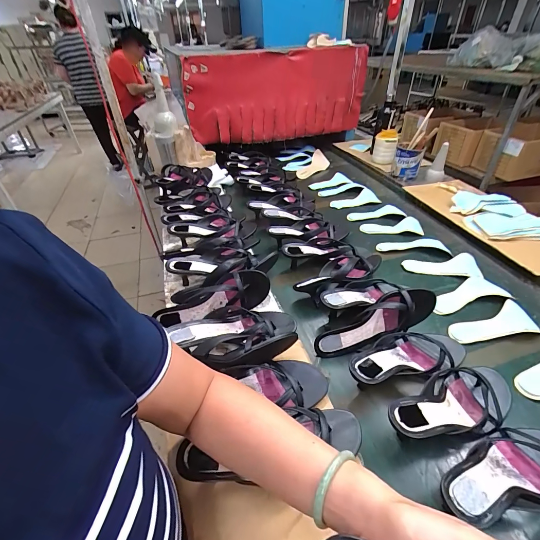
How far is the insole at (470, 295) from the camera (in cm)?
66.0
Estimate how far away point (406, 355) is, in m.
0.49
